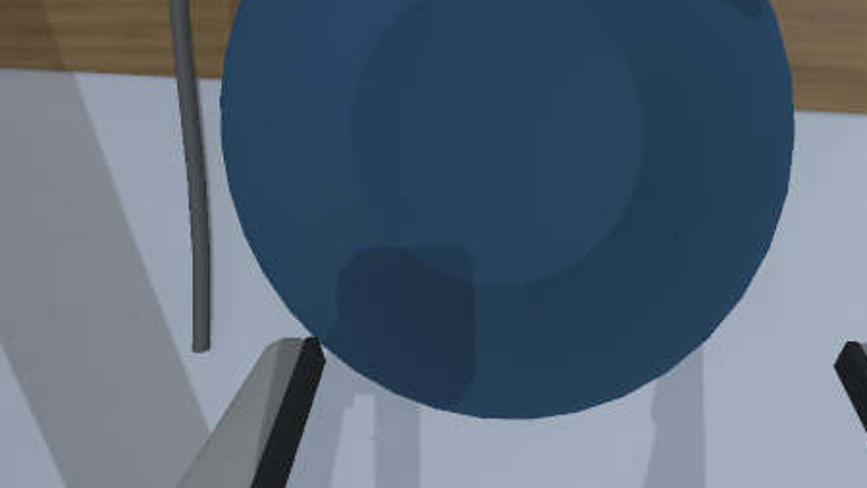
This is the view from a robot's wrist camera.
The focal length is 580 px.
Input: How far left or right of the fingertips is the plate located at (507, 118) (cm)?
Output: Left 1.5 cm.
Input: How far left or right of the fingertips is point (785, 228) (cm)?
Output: Right 6.8 cm.
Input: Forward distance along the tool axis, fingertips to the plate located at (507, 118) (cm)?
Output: 9.0 cm.
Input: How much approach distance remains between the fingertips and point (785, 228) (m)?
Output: 0.064 m.
